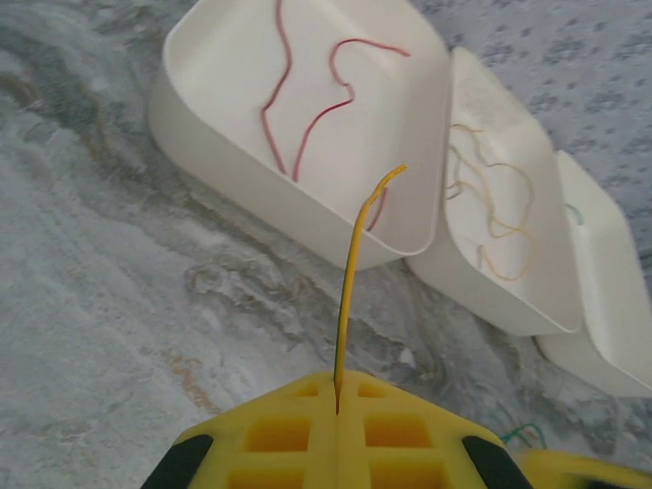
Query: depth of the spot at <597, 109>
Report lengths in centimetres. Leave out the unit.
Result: 60.5
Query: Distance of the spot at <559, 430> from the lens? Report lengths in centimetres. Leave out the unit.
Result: 50.8
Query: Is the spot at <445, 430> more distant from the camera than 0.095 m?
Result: no
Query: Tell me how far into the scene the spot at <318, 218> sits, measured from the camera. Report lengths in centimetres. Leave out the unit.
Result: 30.1
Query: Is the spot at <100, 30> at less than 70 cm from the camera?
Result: yes
